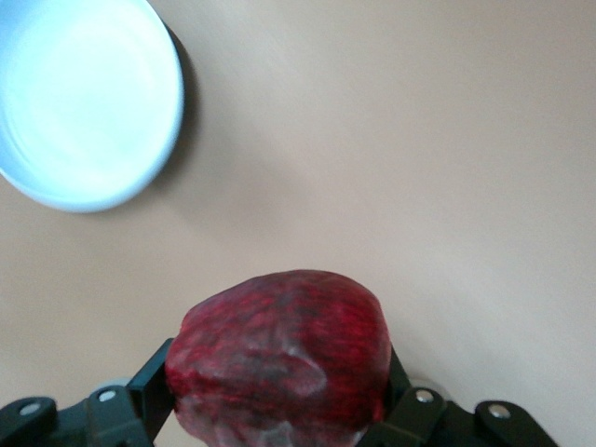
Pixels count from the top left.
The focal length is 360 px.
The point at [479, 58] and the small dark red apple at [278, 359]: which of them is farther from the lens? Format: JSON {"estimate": "point at [479, 58]"}
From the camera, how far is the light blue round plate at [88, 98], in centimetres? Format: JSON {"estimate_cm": 32.5}
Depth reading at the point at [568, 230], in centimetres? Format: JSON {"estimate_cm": 29.9}
